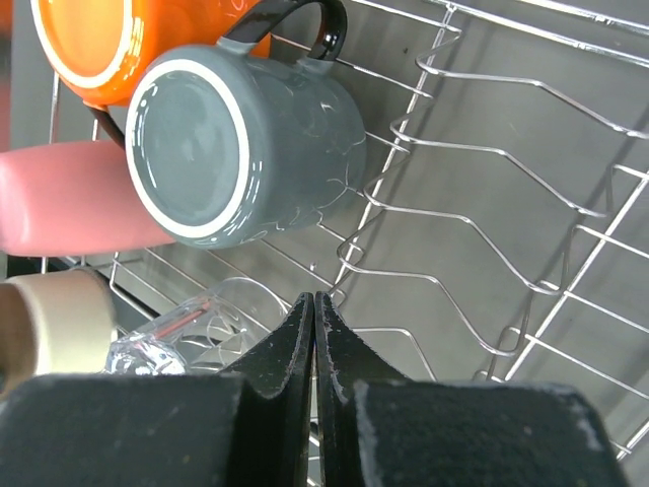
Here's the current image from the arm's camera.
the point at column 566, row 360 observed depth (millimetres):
219
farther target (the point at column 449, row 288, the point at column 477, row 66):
point at column 449, row 288
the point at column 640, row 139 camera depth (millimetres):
183
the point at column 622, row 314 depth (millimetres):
202
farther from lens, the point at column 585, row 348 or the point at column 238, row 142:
point at column 585, row 348
